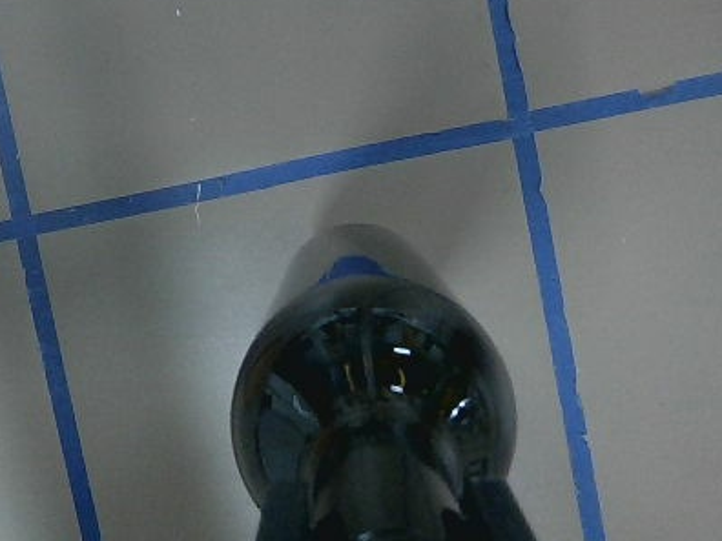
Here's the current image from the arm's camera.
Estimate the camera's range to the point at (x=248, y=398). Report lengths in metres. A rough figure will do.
Approx. 0.23m
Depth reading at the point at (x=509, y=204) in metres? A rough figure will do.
Approx. 0.39m
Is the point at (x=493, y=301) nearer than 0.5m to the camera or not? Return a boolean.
True
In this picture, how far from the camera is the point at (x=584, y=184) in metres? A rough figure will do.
Approx. 0.39m
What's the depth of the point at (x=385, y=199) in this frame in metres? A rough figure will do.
Approx. 0.39m
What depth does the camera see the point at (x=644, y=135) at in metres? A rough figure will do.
Approx. 0.39m
